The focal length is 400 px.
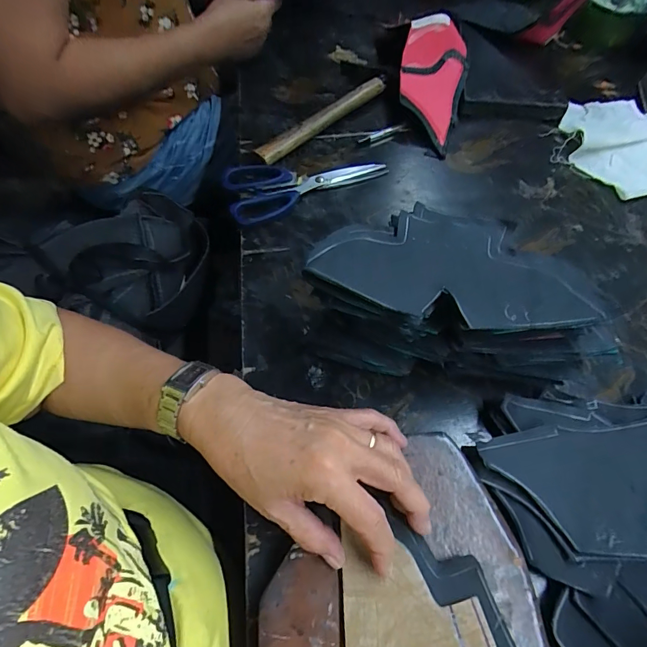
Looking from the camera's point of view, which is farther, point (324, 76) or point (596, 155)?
point (324, 76)

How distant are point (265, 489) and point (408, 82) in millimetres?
473

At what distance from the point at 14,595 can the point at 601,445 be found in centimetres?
34.4

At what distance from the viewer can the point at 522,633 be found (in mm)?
246

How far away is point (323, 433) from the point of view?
0.245m

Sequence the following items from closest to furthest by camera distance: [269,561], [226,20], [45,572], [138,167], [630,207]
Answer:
1. [45,572]
2. [269,561]
3. [630,207]
4. [226,20]
5. [138,167]

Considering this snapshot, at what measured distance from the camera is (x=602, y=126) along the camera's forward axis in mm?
473

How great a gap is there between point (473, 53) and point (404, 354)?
16.79 inches

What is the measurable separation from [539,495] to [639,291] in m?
0.242

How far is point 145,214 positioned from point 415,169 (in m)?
0.347

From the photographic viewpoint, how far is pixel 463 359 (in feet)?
1.015

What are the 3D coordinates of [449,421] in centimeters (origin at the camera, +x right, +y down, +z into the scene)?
(10.5, 8.1, 33.1)

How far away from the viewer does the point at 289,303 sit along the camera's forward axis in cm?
38.7

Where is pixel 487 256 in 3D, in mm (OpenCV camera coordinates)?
(118, -48, 287)

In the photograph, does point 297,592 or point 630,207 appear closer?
point 297,592

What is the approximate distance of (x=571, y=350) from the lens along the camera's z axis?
0.282m

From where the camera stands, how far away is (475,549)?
0.882ft

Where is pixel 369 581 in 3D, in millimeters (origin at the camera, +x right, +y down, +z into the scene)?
(30, 167, 257)

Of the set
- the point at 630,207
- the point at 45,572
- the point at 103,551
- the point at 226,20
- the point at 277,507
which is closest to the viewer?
the point at 45,572

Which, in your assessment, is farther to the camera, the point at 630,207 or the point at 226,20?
the point at 226,20

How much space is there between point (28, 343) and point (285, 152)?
1.148ft

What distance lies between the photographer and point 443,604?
249mm

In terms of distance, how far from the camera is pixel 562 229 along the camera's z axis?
0.420m
